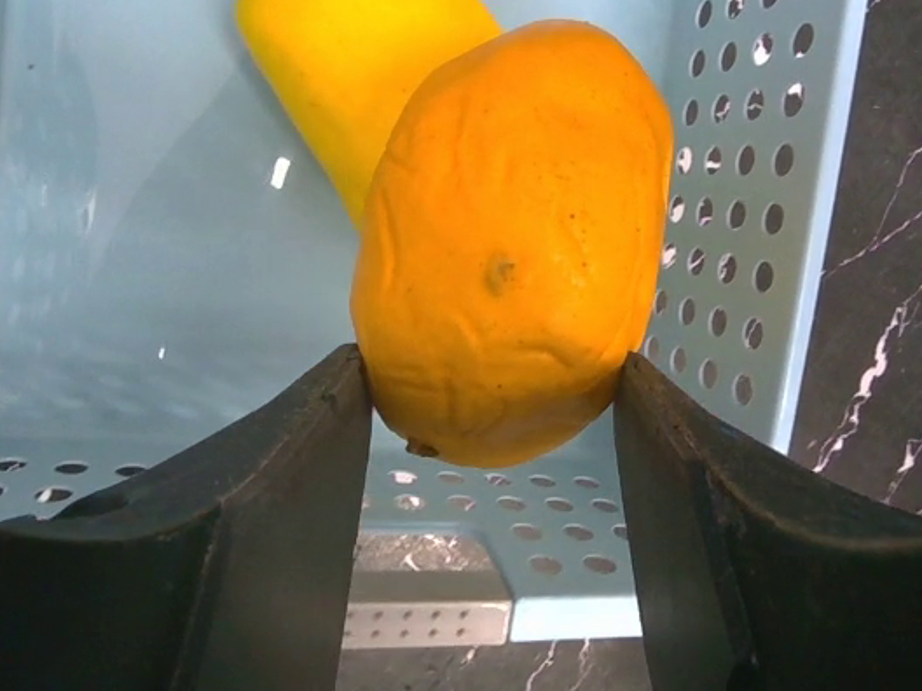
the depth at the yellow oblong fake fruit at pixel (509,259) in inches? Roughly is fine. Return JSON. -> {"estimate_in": 5}
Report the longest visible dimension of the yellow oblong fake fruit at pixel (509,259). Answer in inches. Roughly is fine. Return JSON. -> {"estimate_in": 3}
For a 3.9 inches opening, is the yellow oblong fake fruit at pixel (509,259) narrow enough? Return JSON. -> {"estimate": true}
